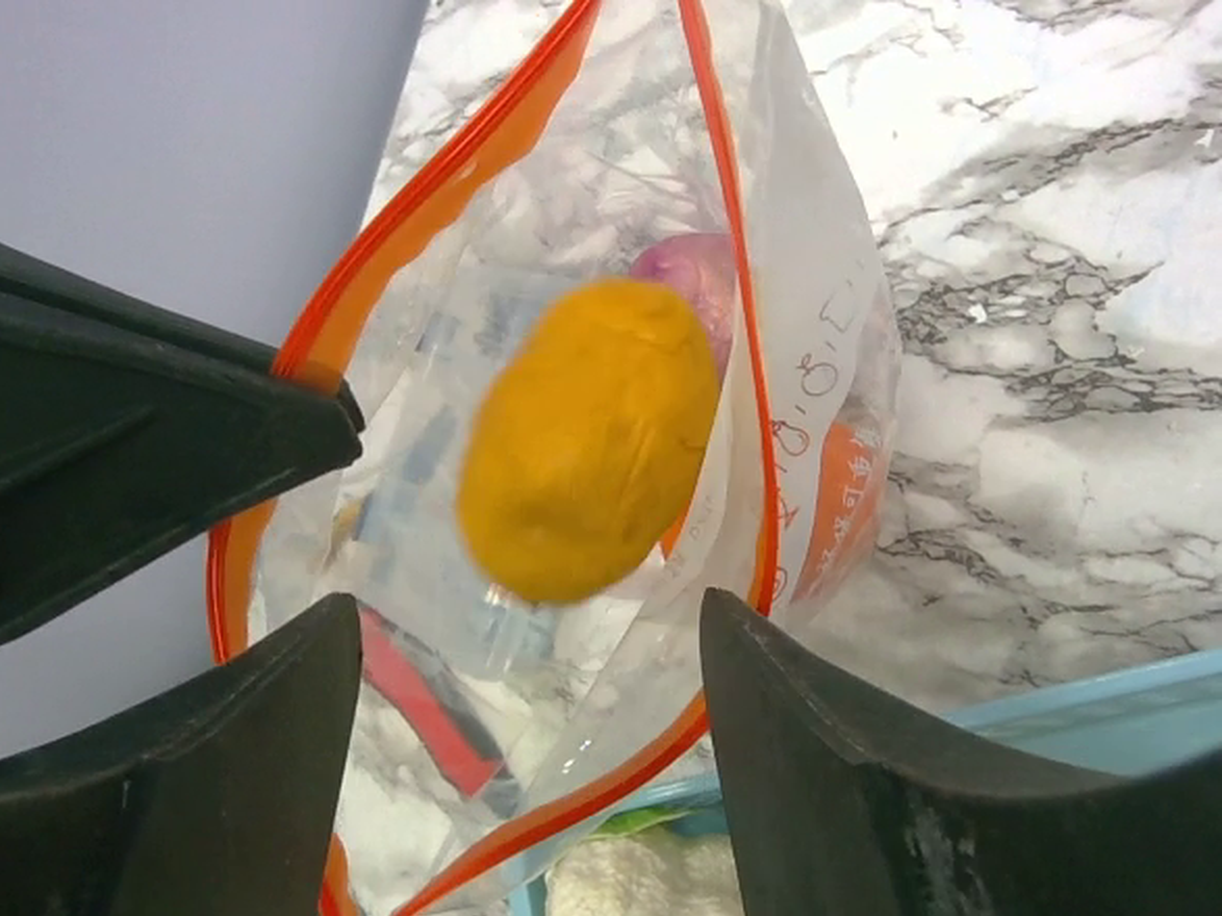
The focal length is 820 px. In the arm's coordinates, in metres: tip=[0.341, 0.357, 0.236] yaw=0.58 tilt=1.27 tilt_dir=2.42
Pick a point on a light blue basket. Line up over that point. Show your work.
Light blue basket: pixel (1141, 719)
Going straight down, the gripper lands at: (923, 680)
Offset right in the picture ~ 0.066 m
Offset up in the picture ~ -0.017 m
Picture right, in the arm's axes = (cos(yaw), sin(yaw)) = (cos(0.58), sin(0.58)) = (0.836, 0.548)
Picture up, in the arm's axes = (-sin(yaw), cos(yaw)) = (-0.548, 0.836)
Move = offset right * picture right + offset up * picture up = 0.066 * (0.836, 0.548) + (-0.017) * (-0.548, 0.836) = (0.064, 0.022) m
New position = tip + move = (0.341, 0.357) + (0.064, 0.022) = (0.405, 0.379) m
Distance to move = sqrt(0.064**2 + 0.022**2) = 0.068 m
Lined up already (within 0.02 m)? 0.068 >= 0.02, so no
